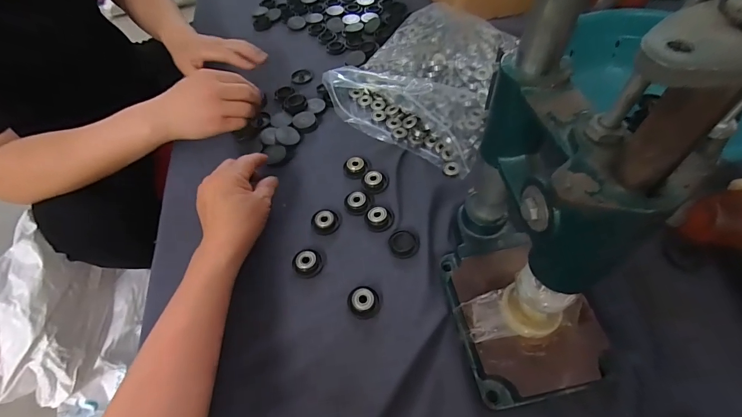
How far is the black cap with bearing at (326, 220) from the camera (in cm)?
42.1
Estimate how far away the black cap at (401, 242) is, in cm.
40.2
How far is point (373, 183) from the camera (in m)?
0.44
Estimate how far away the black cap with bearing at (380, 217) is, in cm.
41.6
